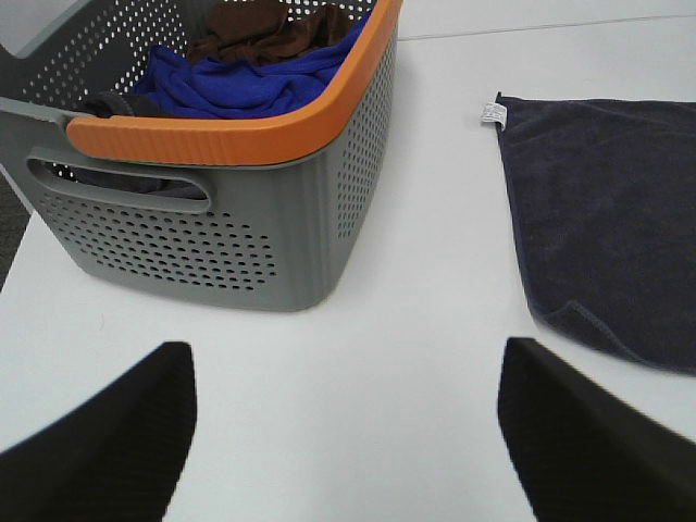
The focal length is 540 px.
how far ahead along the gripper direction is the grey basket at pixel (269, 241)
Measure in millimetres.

Roughly 224 millimetres.

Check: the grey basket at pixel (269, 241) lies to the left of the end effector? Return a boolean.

True

